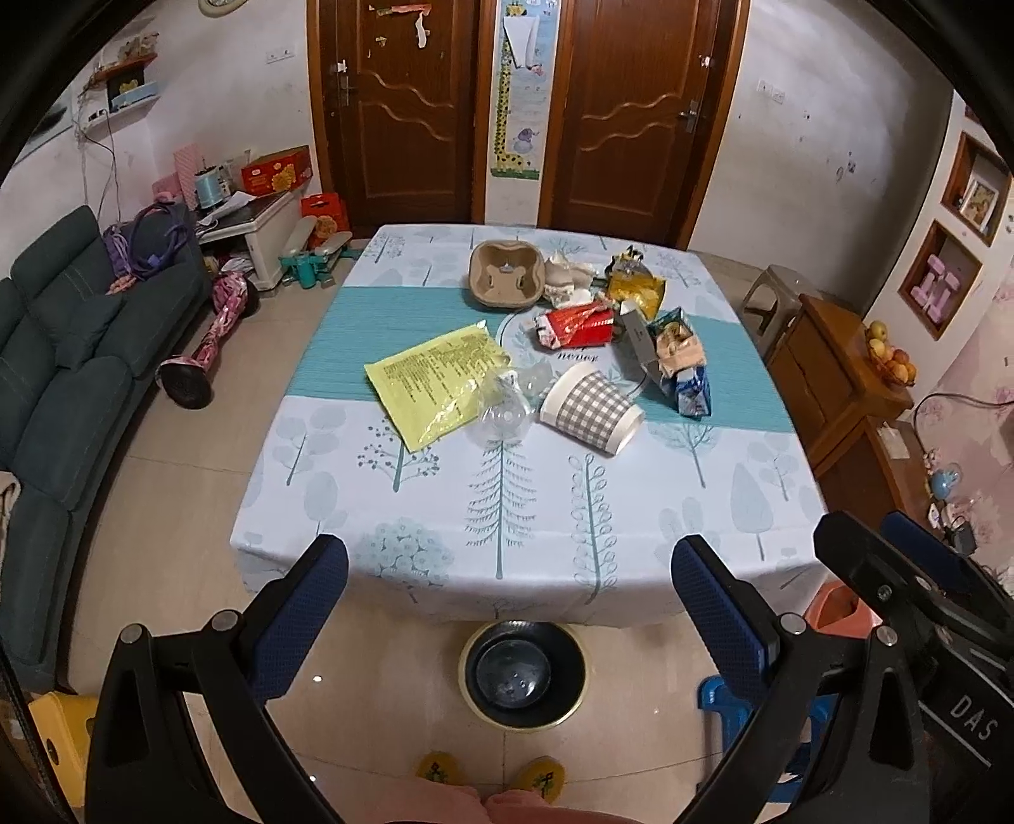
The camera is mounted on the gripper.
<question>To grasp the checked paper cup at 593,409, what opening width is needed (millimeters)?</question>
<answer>90</answer>
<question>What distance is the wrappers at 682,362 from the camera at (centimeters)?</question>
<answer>38.8</answer>
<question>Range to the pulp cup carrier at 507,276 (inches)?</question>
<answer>20.9</answer>
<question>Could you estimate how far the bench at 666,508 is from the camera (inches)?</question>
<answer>13.8</answer>
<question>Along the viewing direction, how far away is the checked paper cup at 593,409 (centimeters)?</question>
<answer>36.1</answer>
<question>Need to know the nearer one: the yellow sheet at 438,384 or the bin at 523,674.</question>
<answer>yellow sheet</answer>
